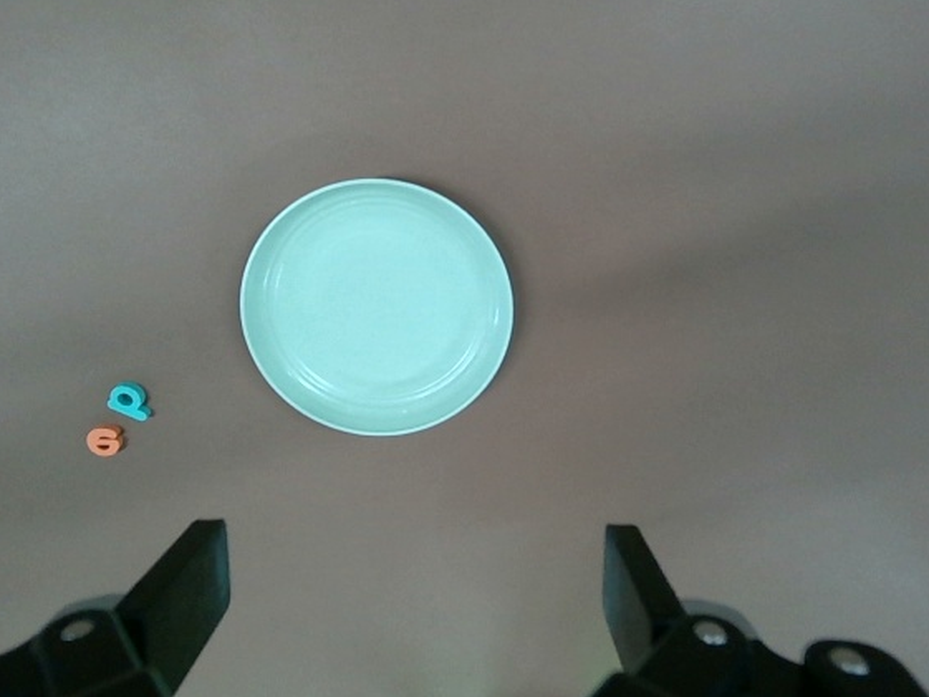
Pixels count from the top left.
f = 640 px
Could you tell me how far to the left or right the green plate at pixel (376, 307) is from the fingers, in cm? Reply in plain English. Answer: Compared with the fingertips, the green plate at pixel (376, 307) sits off to the side by 5 cm left.
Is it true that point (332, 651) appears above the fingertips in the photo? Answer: No.
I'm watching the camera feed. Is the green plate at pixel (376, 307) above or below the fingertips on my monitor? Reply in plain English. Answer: The green plate at pixel (376, 307) appears above the fingertips in the picture.
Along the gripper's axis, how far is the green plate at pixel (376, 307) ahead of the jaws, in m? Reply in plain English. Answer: For the fingertips to be even with the green plate at pixel (376, 307), the arm must advance 0.33 m.
